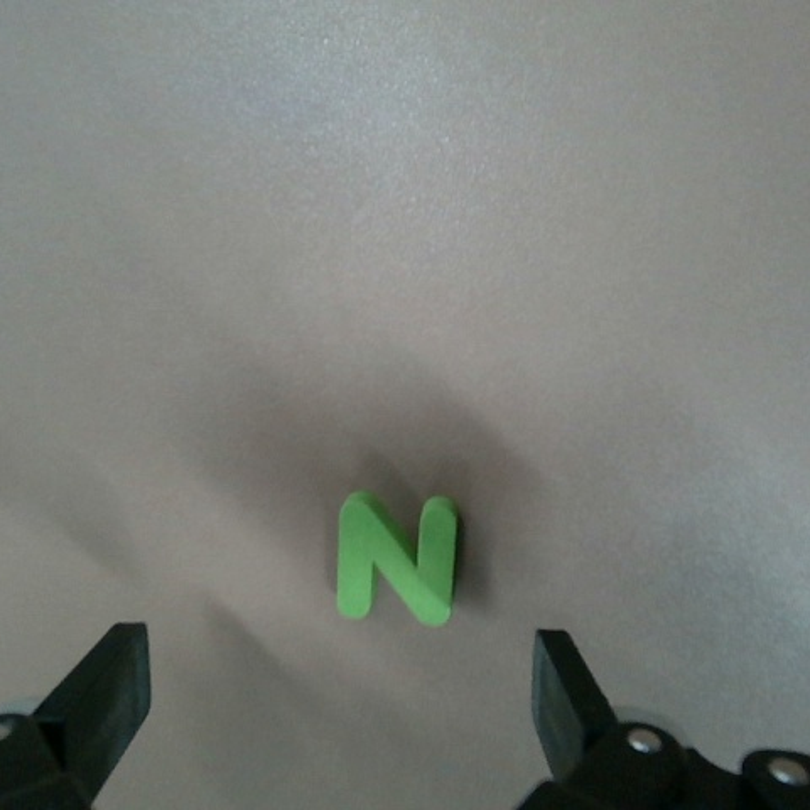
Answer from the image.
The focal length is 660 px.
Exercise: find the lateral displacement from the fingertips to the small green letter at x=375, y=544.
0.8 cm to the right.
